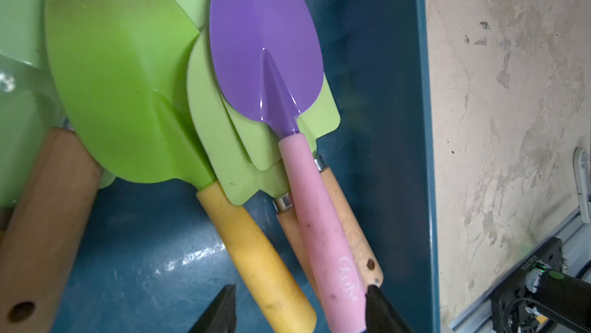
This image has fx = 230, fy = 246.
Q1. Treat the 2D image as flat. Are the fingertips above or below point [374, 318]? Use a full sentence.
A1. The fingertips appear above point [374, 318] in the 2D image.

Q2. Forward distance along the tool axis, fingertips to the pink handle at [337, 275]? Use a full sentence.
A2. The remaining forward travel before the fingers are even with the pink handle at [337, 275] is 0.02 meters.

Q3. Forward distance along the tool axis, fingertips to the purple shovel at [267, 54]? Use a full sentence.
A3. The remaining forward travel before the fingers are even with the purple shovel at [267, 54] is 0.08 meters.

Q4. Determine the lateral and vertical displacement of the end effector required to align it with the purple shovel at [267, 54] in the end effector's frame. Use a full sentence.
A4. To center the purple shovel at [267, 54] on the tool axis, the gripper moves 0.02 meters left and 0.07 meters up.

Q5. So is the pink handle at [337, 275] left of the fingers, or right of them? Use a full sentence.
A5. Relative to the end effector, the pink handle at [337, 275] falls on the right.

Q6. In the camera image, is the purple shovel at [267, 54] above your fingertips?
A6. Yes.

